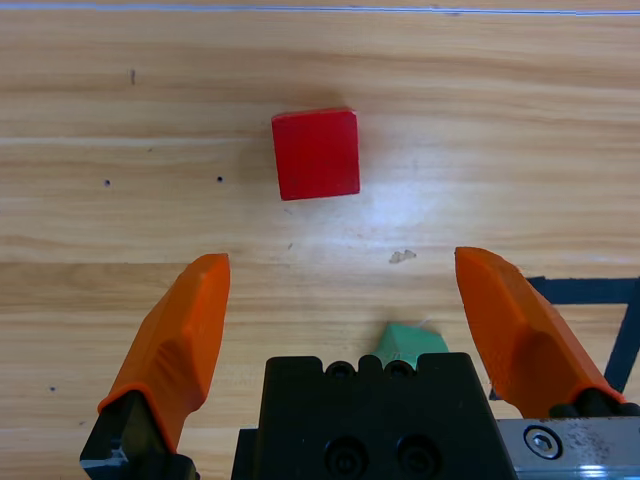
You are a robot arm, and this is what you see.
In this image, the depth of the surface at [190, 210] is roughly 23.9 cm.
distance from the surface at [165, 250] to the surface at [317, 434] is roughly 20.7 cm
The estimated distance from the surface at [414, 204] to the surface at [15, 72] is 23.4 cm.
